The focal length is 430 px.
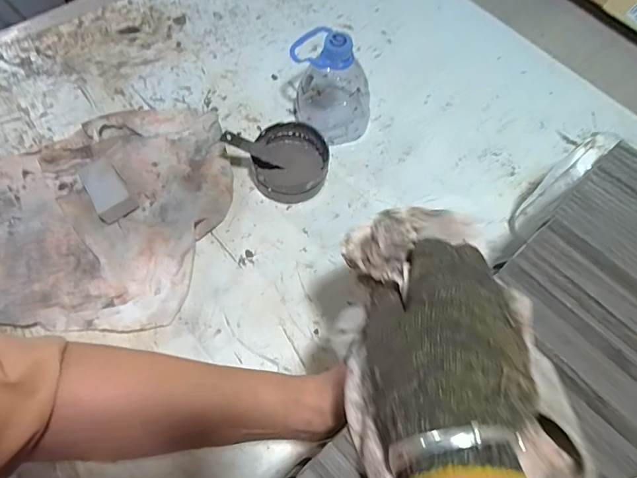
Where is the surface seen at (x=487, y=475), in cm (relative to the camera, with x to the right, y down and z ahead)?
(7.4, 10.3, 18.6)

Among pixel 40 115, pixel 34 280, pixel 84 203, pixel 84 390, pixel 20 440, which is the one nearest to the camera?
pixel 20 440

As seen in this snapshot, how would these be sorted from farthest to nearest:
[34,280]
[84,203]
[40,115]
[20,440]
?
[40,115] > [84,203] > [34,280] > [20,440]

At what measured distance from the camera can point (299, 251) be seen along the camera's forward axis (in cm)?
48.6

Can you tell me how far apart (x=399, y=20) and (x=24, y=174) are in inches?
22.66

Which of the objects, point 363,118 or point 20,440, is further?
point 363,118

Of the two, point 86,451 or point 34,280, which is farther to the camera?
point 34,280

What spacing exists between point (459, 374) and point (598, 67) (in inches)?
27.09

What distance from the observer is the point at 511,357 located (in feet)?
0.739

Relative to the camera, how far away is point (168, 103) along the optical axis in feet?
1.906

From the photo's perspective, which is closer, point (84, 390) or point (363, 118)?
point (84, 390)

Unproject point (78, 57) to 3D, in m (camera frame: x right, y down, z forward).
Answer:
(-0.343, -0.261, 0.611)

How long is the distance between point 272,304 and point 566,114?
1.658 feet

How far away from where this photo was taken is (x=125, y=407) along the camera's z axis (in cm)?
28.4

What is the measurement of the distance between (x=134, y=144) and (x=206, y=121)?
0.299ft

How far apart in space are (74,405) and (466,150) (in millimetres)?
516

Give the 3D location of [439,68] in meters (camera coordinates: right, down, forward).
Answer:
(0.178, -0.252, 0.630)

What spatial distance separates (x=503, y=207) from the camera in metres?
0.538

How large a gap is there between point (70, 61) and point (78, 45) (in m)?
0.031

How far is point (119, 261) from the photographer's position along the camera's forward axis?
454mm

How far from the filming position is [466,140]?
58.0cm

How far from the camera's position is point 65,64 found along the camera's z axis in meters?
0.602

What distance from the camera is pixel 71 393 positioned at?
0.274 meters
